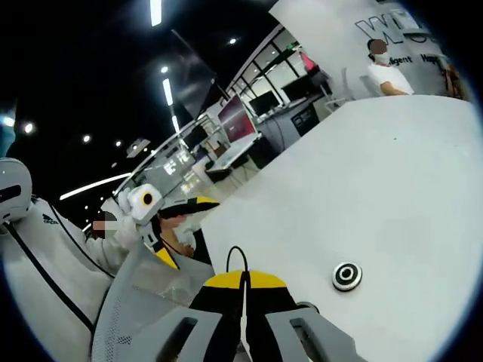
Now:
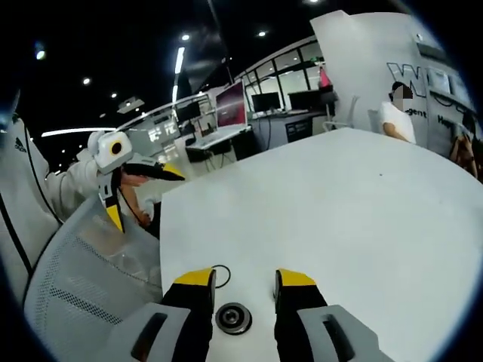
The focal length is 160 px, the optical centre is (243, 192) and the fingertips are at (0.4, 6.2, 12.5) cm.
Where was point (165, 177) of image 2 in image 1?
[201, 209]
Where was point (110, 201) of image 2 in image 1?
[157, 246]
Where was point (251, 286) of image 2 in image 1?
[309, 283]
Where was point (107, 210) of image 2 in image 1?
[157, 254]
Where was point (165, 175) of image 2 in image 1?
[200, 207]
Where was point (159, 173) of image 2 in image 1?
[194, 207]
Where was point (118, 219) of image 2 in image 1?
[170, 259]
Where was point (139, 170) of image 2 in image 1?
[175, 212]
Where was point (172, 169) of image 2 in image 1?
[205, 199]
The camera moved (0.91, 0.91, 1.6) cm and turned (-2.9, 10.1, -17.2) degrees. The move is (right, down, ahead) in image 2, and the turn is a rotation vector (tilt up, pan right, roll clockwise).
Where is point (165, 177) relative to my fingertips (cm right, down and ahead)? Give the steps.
Match in image 1: (201, 209)
Lens distortion: small
With the camera's turn undone = (201, 209) rotated by (2.9, -10.1, 17.2) degrees = (167, 183)
Parallax in y = 183 - 177 = 6 px, too small to triangulate
Depth by eye ≈ 28.1 cm
Right of the camera ≈ -15.0 cm
Down from the camera ≈ -2.9 cm
Offset = (right, down, depth) - fingertips = (-15.0, -2.9, 28.1) - (0.4, 6.2, 12.5) = (-15.4, -9.1, 15.6) cm
Between the fingers? no
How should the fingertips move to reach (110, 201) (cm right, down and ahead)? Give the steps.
Match in image 1: (157, 246)
Lens distortion: too large to triangulate
Depth by eye ≈ 19.3 cm
Right of the camera ≈ -21.6 cm
Down from the camera ≈ 1.5 cm
Offset = (right, down, depth) - fingertips = (-21.6, 1.5, 19.3) - (0.4, 6.2, 12.5) = (-22.0, -4.7, 6.8) cm
Between the fingers? no
